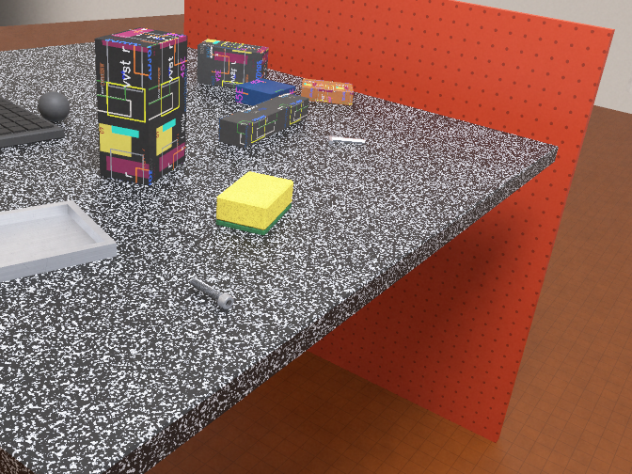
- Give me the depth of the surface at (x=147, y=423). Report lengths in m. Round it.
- 0.45m
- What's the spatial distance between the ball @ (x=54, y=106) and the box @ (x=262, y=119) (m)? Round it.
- 0.29m
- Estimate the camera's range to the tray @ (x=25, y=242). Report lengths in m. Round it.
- 0.65m
